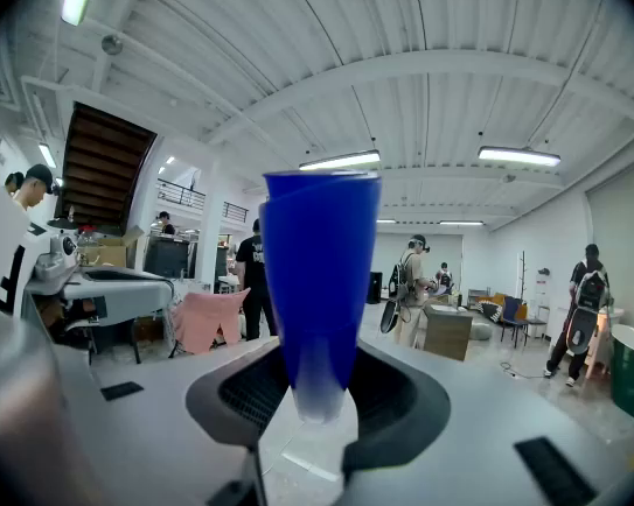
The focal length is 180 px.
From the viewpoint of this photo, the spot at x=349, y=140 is 215.1 cm away.
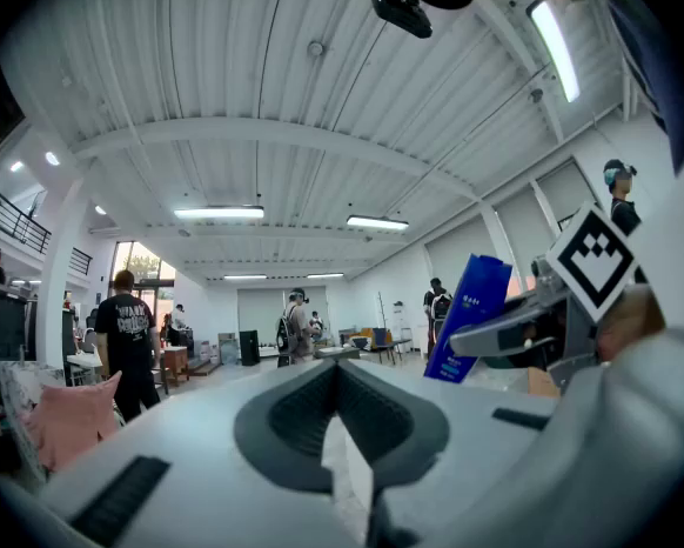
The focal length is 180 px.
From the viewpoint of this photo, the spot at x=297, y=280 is 548.0 cm away.
